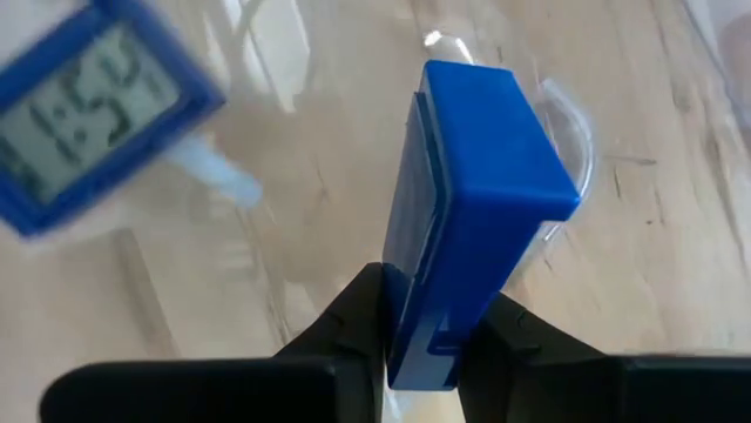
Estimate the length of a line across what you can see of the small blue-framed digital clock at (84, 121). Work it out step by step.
Physical size ~ 5.3 cm
Edges: (28, 48), (126, 175)
Size in pixels = sqrt((126 - 28)**2 + (175 - 48)**2) = 160 px
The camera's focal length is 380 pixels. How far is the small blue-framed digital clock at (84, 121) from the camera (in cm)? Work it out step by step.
Distance = focal length * physical size / size in pixels = 380 * 5.3 / 160 = 12.6 cm
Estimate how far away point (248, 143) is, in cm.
12.6
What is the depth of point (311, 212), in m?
0.127
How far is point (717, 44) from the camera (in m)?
0.119
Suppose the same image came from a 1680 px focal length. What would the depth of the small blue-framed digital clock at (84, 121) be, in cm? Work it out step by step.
Distance = focal length * physical size / size in pixels = 1680 * 5.3 / 160 = 55.6 cm
